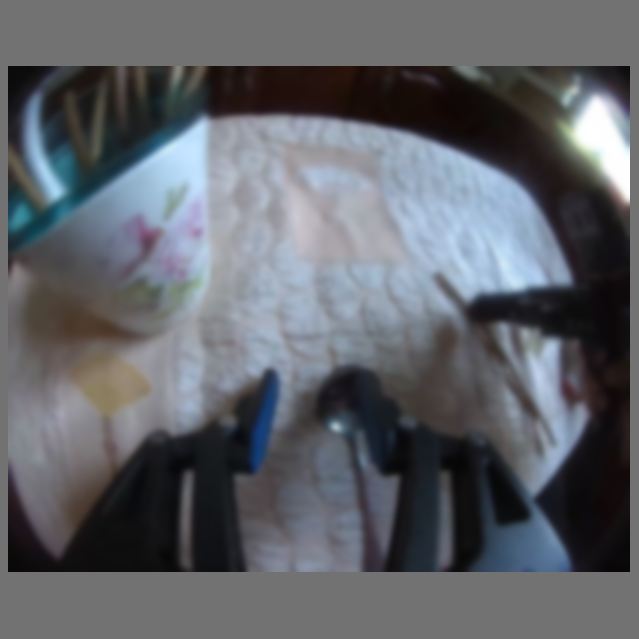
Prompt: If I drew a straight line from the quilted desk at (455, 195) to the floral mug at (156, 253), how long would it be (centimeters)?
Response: 32.1

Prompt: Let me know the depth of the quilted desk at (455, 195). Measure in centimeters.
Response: 23.8

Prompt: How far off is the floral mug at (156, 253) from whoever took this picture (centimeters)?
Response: 8.0

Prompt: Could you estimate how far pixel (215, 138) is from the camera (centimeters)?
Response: 16.8

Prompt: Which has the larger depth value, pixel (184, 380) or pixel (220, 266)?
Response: pixel (220, 266)

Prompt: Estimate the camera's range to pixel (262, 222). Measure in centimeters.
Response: 17.8

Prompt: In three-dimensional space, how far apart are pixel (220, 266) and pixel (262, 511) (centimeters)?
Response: 16.1

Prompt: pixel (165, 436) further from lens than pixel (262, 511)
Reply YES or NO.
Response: NO.

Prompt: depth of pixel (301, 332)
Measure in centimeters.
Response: 14.9

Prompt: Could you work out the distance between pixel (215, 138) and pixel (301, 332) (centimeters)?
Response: 20.6

